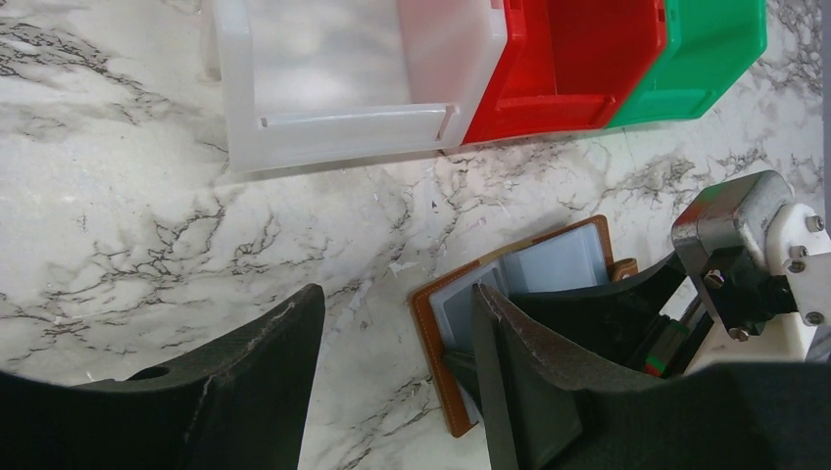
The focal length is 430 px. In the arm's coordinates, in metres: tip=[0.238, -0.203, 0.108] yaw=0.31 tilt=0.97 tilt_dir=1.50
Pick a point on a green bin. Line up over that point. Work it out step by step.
Green bin: pixel (716, 31)
Where the gripper would land: (321, 274)
Offset right in the image: about 0.282 m
Offset up in the image: about 0.174 m
Image right, in the arm's axes = (cos(yaw), sin(yaw)) = (cos(0.31), sin(0.31)) = (0.952, 0.305)
Image up, in the arm's axes = (-sin(yaw), cos(yaw)) = (-0.305, 0.952)
Move = offset right * image right + offset up * image up = 0.282 * (0.952, 0.305) + 0.174 * (-0.305, 0.952) = (0.215, 0.252) m
Target = tip + move = (0.238, -0.203) + (0.215, 0.252) = (0.453, 0.049) m
Distance to move = sqrt(0.215^2 + 0.252^2) = 0.331 m
Already lined up (within 0.02 m)? 0.331 >= 0.02, so no
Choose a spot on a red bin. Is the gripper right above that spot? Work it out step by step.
Red bin: pixel (584, 48)
Where the gripper would land: (321, 274)
Offset right in the image: about 0.168 m
Offset up in the image: about 0.147 m
Image right, in the arm's axes = (cos(yaw), sin(yaw)) = (cos(0.31), sin(0.31)) = (0.952, 0.305)
Image up, in the arm's axes = (-sin(yaw), cos(yaw)) = (-0.305, 0.952)
Move = offset right * image right + offset up * image up = 0.168 * (0.952, 0.305) + 0.147 * (-0.305, 0.952) = (0.115, 0.191) m
Target = tip + move = (0.238, -0.203) + (0.115, 0.191) = (0.353, -0.012) m
Distance to move = sqrt(0.115^2 + 0.191^2) = 0.223 m
Lined up (within 0.02 m)? 0.223 >= 0.02, so no
